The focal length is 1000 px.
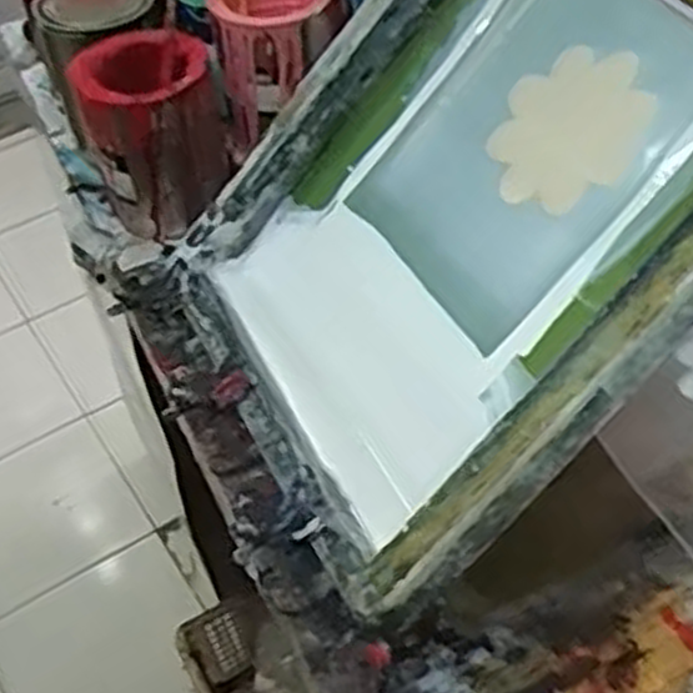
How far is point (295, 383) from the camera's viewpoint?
88.4 centimetres

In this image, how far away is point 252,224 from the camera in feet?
2.572

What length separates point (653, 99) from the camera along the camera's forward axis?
0.596 meters

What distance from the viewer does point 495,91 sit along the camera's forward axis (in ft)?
2.219

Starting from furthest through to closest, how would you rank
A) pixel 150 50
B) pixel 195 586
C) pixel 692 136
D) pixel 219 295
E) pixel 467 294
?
pixel 195 586, pixel 150 50, pixel 219 295, pixel 467 294, pixel 692 136

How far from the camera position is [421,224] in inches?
27.29

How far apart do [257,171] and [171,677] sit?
3.265 ft

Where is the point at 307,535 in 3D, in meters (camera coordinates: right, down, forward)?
(-0.023, 0.115, 0.613)

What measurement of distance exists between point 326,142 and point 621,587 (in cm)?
38.6

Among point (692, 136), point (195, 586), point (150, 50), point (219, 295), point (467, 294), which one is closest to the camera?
point (692, 136)

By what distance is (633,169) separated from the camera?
588 mm

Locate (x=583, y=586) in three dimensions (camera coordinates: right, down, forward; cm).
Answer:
(15.0, 15.1, 62.7)

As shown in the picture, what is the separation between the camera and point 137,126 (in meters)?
0.826

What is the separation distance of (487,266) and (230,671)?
38.02 inches

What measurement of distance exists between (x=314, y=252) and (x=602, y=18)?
0.277 meters

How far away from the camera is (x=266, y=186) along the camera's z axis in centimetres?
76.8

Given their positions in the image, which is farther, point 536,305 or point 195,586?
point 195,586

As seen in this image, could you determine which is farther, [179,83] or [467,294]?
[179,83]

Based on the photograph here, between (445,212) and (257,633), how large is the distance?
2.910 feet

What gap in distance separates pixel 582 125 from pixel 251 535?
32.5 cm

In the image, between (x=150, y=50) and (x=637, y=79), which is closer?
(x=637, y=79)

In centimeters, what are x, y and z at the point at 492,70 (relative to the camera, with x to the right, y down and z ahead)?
(10.1, -19.1, 68.8)

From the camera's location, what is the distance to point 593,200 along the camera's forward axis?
1.946ft
